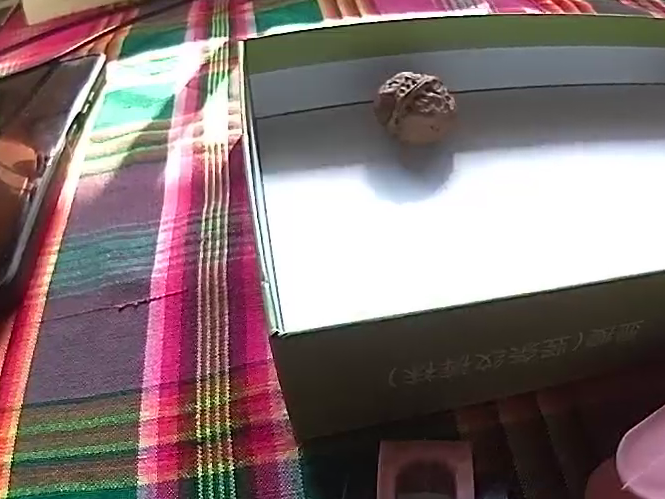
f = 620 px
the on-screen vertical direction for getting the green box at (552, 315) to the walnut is up
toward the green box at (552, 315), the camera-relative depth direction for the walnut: closer
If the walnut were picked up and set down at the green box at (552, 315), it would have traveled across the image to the right.
